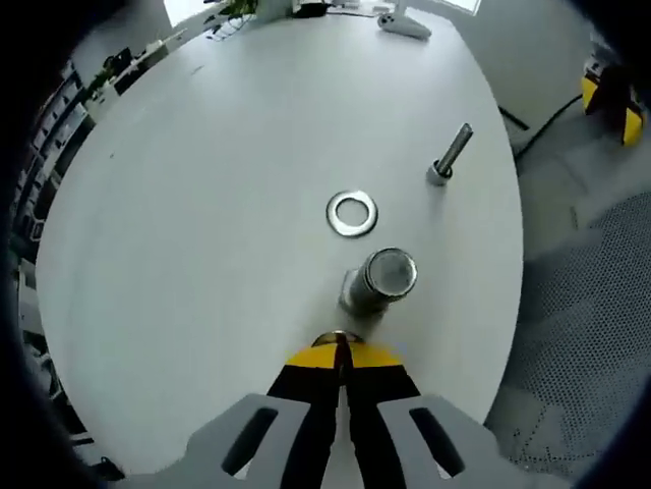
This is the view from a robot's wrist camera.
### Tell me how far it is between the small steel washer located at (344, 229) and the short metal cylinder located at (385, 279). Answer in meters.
The small steel washer located at (344, 229) and the short metal cylinder located at (385, 279) are 0.081 m apart.

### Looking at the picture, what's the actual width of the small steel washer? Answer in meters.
The width of the small steel washer is 0.037 m.

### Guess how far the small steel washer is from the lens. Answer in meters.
The image puts the small steel washer at a depth of 0.151 m.

